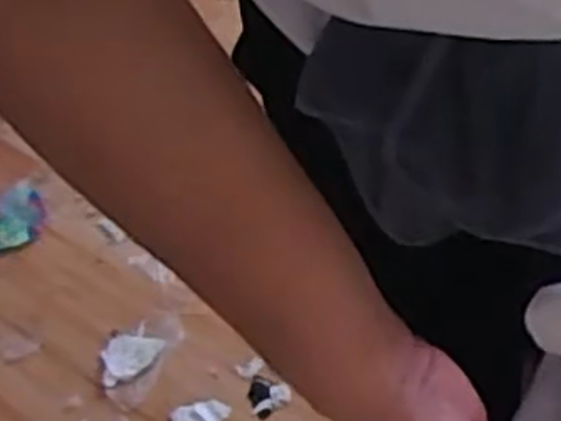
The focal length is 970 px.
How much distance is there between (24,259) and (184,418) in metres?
0.370

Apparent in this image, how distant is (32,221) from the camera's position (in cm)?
149.6

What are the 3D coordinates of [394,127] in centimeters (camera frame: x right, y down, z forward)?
(5.0, -3.6, 42.0)

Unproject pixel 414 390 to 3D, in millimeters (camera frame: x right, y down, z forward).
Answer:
(56, 75, 406)

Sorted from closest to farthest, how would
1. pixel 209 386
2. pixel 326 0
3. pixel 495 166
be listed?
1. pixel 326 0
2. pixel 495 166
3. pixel 209 386

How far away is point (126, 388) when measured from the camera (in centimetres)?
129.9

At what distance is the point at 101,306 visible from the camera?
136.9cm

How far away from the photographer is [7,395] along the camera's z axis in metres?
1.347

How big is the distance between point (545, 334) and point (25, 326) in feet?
3.464

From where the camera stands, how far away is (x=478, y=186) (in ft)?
1.341

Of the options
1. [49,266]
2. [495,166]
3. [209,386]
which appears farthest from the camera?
[49,266]

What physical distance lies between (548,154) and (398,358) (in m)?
0.107

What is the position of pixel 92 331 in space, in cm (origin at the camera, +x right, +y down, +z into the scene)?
(-25.4, 16.4, 135.5)

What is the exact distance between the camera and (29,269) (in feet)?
4.786

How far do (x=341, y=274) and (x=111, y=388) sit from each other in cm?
95.3

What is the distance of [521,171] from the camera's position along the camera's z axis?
384mm

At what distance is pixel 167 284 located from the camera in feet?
4.483

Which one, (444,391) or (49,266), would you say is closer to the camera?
(444,391)

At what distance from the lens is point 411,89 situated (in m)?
0.394

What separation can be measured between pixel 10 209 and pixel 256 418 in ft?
1.677

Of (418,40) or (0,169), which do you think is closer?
(418,40)

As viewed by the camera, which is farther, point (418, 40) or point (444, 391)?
point (444, 391)

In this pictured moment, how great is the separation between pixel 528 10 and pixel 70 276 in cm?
115.6
